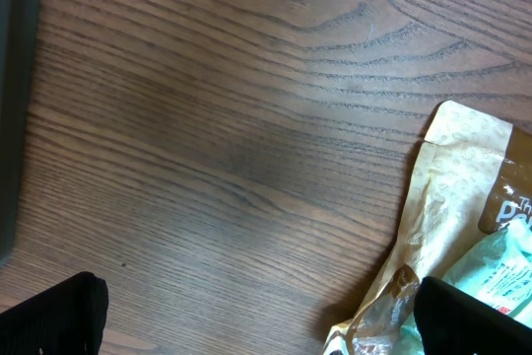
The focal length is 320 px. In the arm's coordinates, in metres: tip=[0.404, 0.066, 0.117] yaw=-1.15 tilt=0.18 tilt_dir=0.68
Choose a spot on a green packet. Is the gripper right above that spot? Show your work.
Green packet: at (512, 275)
Spot straight below the gripper: (264, 177)
Error right in the image: about 0.128 m
Error up in the image: about -0.031 m
Image right, in the arm's axes = (cos(yaw), sin(yaw)) = (cos(-1.15), sin(-1.15)) = (0.408, -0.913)
Image up, in the arm's axes = (-sin(yaw), cos(yaw)) = (0.913, 0.408)
Move = error right * image right + error up * image up = 0.128 * (0.408, -0.913) + (-0.031) * (0.913, 0.408) = (0.024, -0.130) m
Target = tip + move = (0.404, 0.066) + (0.024, -0.130) = (0.428, -0.064) m
Distance to move = sqrt(0.024^2 + (-0.130)^2) = 0.132 m
Lined up (within 0.02 m)? 0.132 >= 0.02, so no
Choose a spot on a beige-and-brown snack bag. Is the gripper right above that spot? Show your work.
Beige-and-brown snack bag: at (490, 178)
Spot straight below the gripper: (264, 177)
Error right in the image: about 0.134 m
Error up in the image: about 0.008 m
Image right, in the arm's axes = (cos(yaw), sin(yaw)) = (cos(-1.15), sin(-1.15)) = (0.408, -0.913)
Image up, in the arm's axes = (-sin(yaw), cos(yaw)) = (0.913, 0.408)
Move = error right * image right + error up * image up = 0.134 * (0.408, -0.913) + 0.008 * (0.913, 0.408) = (0.062, -0.119) m
Target = tip + move = (0.404, 0.066) + (0.062, -0.119) = (0.466, -0.053) m
Distance to move = sqrt(0.062^2 + (-0.119)^2) = 0.134 m
Lined up (within 0.02 m)? 0.134 >= 0.02, so no
